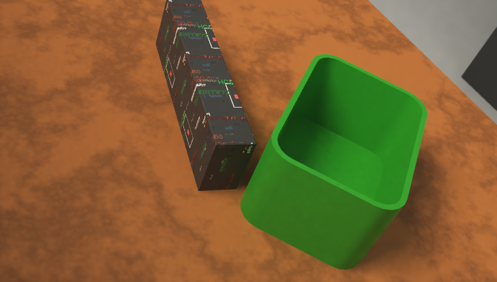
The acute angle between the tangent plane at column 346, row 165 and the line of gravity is 90°.
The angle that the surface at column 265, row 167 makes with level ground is 90°.
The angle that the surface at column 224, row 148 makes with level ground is 90°.
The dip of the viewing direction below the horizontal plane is 43°.
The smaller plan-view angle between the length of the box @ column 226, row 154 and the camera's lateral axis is 73°.
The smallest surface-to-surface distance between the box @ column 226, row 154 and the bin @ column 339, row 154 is 0.3 inches.
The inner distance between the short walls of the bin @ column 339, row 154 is 5.5 inches.
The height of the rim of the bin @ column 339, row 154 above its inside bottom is 2.9 inches.
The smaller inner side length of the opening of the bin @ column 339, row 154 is 3.9 inches.
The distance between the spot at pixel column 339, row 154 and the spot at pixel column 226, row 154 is 5.6 inches.
